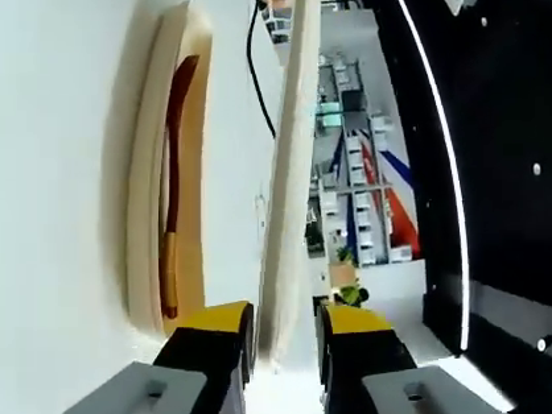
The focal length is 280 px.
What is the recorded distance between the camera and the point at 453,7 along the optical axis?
6.556ft

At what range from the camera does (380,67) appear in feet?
15.501

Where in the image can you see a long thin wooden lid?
[292, 127]

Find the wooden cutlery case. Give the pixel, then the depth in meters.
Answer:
(148, 166), 0.137 meters

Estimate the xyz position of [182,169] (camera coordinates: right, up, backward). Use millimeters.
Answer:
(-63, 24, -180)

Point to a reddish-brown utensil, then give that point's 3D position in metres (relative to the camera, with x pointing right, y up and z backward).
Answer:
(177, 106), at (-0.069, 0.068, -0.175)

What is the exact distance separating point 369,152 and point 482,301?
10.987 feet

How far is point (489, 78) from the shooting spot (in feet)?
7.295

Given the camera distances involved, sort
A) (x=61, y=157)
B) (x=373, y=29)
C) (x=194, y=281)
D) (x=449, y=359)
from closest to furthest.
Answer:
(x=61, y=157) → (x=194, y=281) → (x=449, y=359) → (x=373, y=29)

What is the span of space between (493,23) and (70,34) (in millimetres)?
3455

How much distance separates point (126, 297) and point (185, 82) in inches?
5.87

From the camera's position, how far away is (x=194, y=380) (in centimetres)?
5.9

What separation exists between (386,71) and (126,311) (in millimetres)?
5806

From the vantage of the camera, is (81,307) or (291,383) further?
(291,383)

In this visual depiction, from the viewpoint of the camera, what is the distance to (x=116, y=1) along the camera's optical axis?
4.46 inches

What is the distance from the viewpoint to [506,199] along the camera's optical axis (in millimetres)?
2365

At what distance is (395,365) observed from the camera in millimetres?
66

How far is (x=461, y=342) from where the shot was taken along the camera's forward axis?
307.0 centimetres

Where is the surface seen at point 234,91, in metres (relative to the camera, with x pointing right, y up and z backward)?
(-0.055, 0.150, -0.339)

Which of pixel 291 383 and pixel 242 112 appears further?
pixel 291 383
